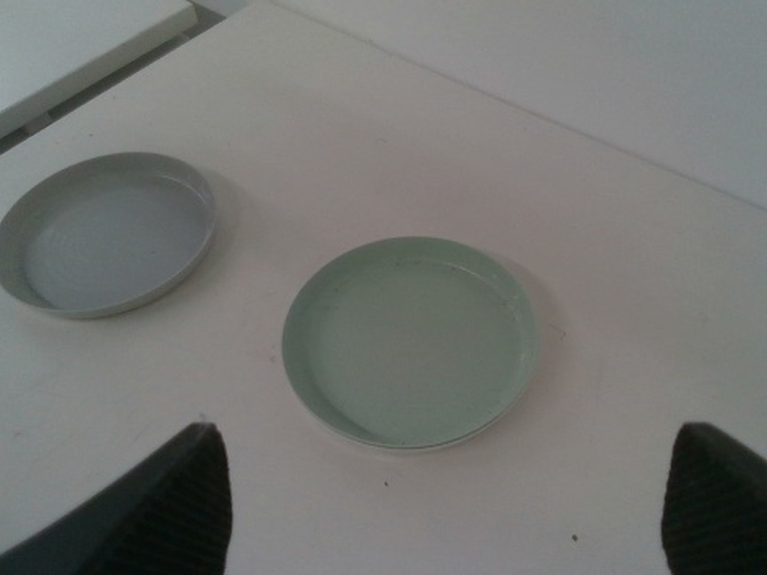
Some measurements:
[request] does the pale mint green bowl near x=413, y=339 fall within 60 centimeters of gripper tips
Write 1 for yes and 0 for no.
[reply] 1
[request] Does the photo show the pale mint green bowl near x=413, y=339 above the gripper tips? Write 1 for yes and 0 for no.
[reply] 1
